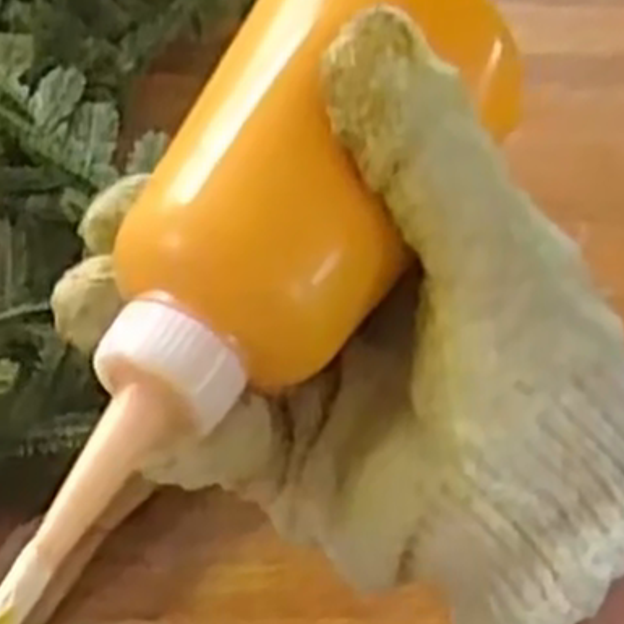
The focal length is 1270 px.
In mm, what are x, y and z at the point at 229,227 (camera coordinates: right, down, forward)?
(-17, -18, 267)

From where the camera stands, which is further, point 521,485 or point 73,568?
point 73,568

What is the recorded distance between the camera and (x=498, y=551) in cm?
26.2

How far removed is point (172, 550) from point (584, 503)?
0.150 m

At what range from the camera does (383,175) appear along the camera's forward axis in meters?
0.263

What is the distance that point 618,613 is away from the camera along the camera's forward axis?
0.869 ft

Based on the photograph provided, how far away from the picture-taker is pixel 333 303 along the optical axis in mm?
272

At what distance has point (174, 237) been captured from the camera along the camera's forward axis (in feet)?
0.873

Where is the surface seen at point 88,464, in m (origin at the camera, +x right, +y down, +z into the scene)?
(-0.045, 0.031, 0.252)

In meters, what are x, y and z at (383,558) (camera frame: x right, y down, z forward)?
(0.016, 0.054, 0.277)

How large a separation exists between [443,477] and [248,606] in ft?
0.361

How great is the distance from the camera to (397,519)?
0.272m

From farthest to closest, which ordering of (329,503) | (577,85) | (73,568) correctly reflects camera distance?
(577,85) > (73,568) > (329,503)

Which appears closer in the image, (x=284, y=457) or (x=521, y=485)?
(x=521, y=485)

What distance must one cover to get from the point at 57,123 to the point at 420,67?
7.59 inches

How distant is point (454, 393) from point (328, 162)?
55 millimetres

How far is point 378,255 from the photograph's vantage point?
27.2 centimetres

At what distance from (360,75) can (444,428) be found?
0.244 ft

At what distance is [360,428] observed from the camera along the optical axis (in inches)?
11.38

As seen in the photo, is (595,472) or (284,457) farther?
(284,457)

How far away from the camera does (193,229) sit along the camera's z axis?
0.874 ft

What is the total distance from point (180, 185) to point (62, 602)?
13.9cm

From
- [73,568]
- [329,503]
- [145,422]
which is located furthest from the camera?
[73,568]
